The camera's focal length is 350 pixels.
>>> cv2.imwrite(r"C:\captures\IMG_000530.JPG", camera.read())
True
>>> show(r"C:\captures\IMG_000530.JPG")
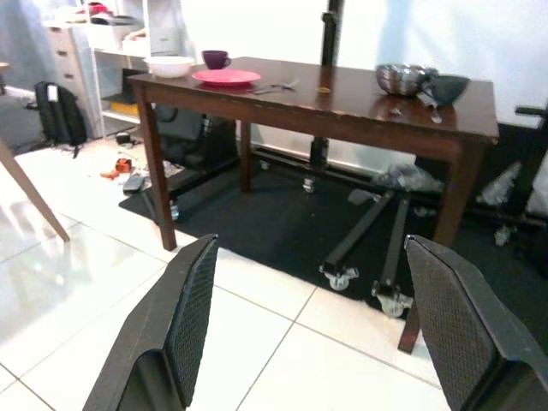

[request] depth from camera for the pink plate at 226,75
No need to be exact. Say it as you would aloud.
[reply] nine hundred eighty-seven millimetres
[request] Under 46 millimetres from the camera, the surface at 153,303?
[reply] nope
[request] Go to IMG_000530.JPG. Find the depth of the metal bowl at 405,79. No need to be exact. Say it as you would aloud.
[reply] eight hundred thirty-two millimetres
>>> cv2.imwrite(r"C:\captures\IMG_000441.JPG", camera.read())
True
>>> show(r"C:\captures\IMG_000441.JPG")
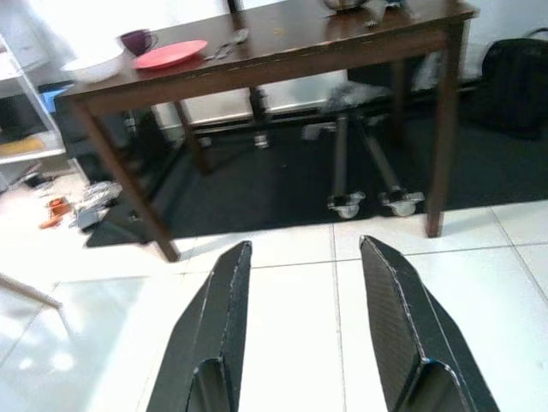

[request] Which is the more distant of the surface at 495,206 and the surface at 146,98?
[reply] the surface at 495,206
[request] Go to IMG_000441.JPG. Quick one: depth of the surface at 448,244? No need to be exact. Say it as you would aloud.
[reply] one thousand fifty-nine millimetres
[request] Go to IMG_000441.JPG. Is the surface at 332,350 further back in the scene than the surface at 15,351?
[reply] nope
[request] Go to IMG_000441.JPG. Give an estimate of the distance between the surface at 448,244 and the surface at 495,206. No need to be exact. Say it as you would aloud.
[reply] two hundred thirty-eight millimetres
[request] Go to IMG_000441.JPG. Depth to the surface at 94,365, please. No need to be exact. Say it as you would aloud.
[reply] nine hundred seventy-nine millimetres
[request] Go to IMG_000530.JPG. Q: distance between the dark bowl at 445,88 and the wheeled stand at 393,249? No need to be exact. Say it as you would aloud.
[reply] five hundred sixty-nine millimetres
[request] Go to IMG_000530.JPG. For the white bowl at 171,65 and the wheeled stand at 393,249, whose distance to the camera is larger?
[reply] the wheeled stand
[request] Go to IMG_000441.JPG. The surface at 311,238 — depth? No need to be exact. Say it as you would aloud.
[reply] one thousand one hundred eighty-three millimetres
